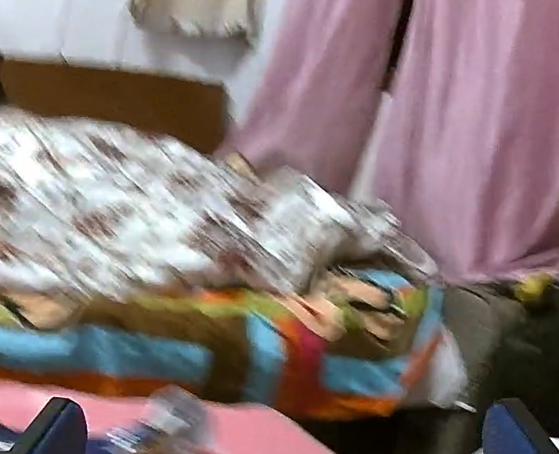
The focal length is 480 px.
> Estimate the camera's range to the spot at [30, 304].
2.2 ft
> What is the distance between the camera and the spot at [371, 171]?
5.5 ft
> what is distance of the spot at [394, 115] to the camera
4.9 ft
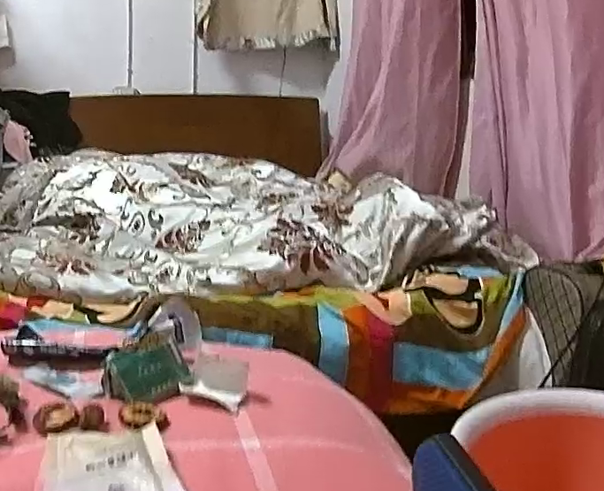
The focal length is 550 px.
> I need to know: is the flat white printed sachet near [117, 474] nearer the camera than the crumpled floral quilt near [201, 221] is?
yes
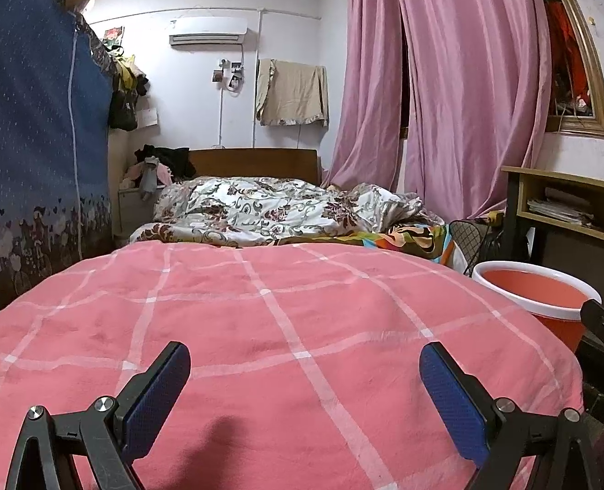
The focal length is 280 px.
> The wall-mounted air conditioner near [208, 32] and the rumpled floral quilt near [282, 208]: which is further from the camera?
the wall-mounted air conditioner
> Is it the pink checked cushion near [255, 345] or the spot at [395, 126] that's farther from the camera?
the spot at [395, 126]
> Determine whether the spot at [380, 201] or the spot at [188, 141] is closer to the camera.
the spot at [380, 201]
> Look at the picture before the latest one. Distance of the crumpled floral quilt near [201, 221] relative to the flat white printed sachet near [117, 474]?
3.2 ft
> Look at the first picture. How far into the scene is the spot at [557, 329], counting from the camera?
2.2 ft
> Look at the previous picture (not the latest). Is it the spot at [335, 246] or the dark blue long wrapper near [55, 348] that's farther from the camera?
the spot at [335, 246]
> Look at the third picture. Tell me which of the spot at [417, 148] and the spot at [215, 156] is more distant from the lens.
the spot at [215, 156]
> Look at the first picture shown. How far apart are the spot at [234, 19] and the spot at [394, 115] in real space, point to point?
4.8 ft
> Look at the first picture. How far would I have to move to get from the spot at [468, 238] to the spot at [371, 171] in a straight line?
1.9 ft
